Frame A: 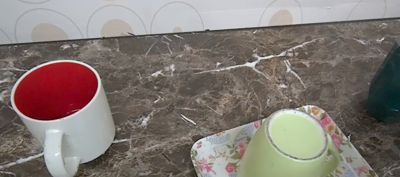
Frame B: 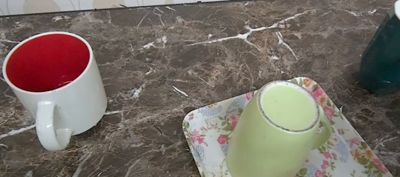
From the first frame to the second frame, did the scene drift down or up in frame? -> up
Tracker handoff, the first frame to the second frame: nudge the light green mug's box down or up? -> up
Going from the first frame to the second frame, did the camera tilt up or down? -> down
